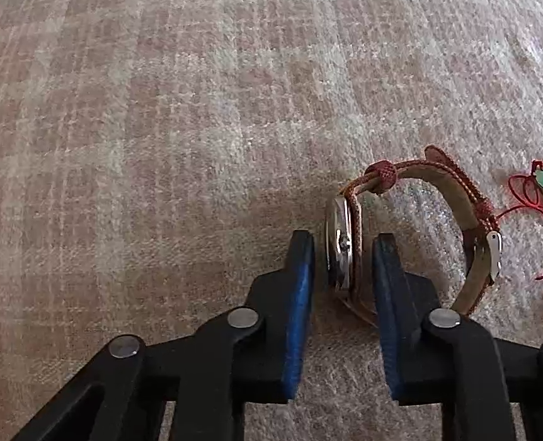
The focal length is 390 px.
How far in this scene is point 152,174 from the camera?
5.42 inches

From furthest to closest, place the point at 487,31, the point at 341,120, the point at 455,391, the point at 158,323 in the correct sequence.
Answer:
the point at 487,31, the point at 341,120, the point at 158,323, the point at 455,391

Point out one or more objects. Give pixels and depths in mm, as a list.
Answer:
- red strap [417, 227]: 134 mm

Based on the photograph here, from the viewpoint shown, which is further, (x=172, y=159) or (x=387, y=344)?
(x=172, y=159)

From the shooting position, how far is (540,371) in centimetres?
6.1

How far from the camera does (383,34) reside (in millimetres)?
163

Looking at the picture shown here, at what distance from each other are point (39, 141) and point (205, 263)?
8.9 centimetres

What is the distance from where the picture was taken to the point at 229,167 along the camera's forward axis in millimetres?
139

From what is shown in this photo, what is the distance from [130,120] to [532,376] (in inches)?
6.05

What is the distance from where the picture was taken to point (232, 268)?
129 millimetres

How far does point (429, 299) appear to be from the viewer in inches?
3.42

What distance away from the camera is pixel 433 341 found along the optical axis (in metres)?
0.07

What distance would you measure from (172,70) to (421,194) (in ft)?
0.37

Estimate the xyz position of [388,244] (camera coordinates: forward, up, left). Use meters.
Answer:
(0.108, -0.008, -0.033)

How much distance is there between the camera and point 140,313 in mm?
123

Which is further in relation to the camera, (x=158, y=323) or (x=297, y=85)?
(x=297, y=85)

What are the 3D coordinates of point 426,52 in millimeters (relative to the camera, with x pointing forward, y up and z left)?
(160, 78, -72)

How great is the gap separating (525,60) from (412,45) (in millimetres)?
70
